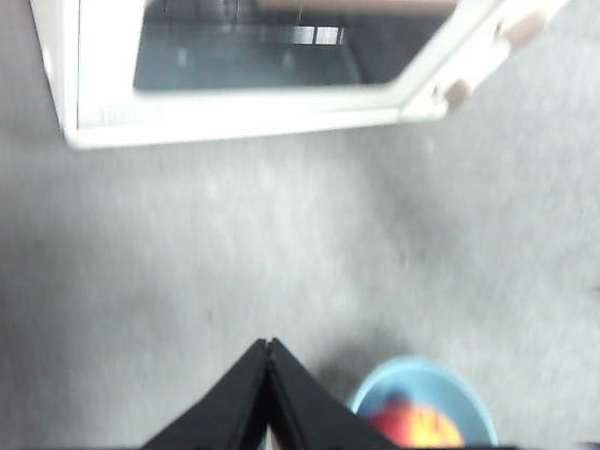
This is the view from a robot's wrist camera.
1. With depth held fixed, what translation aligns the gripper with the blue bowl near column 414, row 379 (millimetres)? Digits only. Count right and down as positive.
[110, 143]
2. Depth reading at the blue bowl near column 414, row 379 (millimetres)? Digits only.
365
